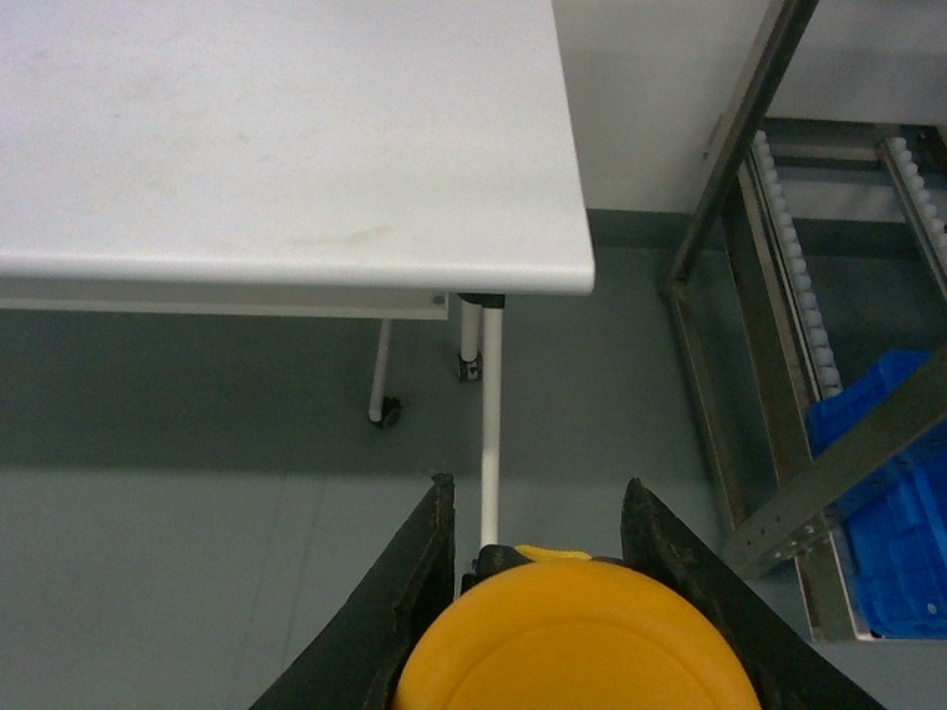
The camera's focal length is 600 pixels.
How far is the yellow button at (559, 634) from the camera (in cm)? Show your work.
True size: about 3.3 cm
Endpoints: (425, 634), (718, 634)
Size in pixels = 718 - 425 = 293 px
Distance from the camera = focal length * true size / size in pixels = 600 * 3.3 / 293 = 6.8 cm
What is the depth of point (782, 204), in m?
1.091
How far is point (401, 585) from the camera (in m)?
0.073
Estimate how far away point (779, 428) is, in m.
0.929
